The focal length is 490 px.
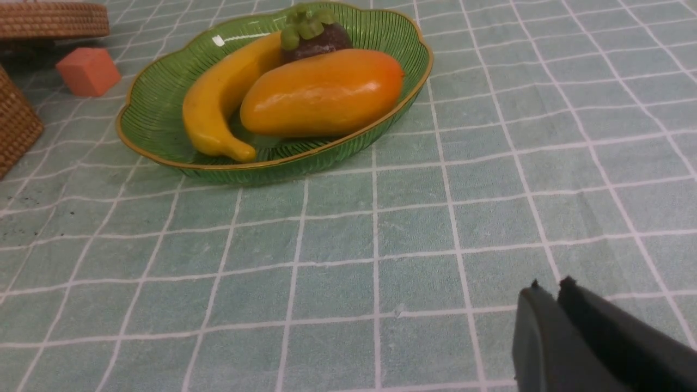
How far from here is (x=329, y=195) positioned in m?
0.335

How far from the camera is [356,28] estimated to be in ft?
1.496

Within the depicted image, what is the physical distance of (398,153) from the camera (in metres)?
0.358

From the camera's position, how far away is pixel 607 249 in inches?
10.54

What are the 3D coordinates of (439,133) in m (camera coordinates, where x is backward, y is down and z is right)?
(-0.369, -0.054, 0.060)

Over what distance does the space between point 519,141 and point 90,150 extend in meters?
0.354

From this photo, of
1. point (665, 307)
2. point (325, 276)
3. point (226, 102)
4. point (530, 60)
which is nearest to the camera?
point (665, 307)

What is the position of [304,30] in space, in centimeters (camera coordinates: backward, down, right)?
(-38.1, -13.4, -4.2)

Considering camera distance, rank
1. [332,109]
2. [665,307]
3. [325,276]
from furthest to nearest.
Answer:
[332,109] > [325,276] > [665,307]

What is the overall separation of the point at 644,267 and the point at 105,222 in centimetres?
34.1

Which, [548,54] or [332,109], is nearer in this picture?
[332,109]

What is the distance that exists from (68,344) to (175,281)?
65mm

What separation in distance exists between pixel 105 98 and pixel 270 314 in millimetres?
348

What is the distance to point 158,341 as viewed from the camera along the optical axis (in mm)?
271

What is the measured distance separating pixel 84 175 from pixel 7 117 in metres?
0.097

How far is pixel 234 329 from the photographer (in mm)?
268

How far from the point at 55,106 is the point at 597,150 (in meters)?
0.499

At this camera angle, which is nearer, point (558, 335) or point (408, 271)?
point (558, 335)

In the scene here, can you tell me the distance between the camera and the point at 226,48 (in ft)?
1.529

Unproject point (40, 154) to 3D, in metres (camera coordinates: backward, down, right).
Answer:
(-0.438, -0.045, -0.281)

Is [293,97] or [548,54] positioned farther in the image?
[548,54]

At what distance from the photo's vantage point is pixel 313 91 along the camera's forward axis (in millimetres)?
339

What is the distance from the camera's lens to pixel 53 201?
382 millimetres
